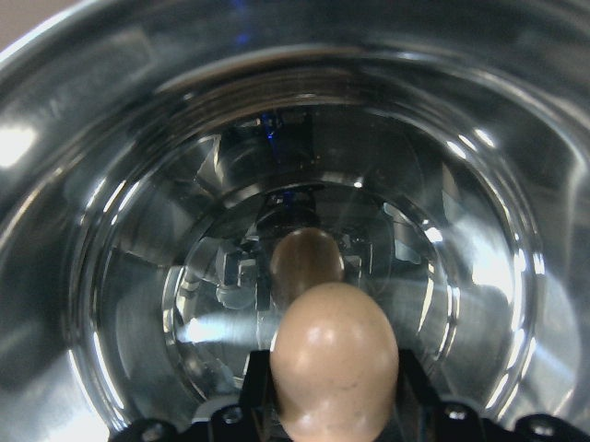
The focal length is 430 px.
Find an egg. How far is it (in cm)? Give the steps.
Location: (335, 358)
Opposite edges: (270, 362), (397, 362)
Apparent size = 397 - 270 = 127 px
Real size ~ 3.9 cm
Depth = focal length * real size / apparent size = 430 * 3.9 / 127 = 13.2 cm
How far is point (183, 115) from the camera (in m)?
0.138
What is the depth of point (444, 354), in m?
0.200
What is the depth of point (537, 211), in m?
0.161
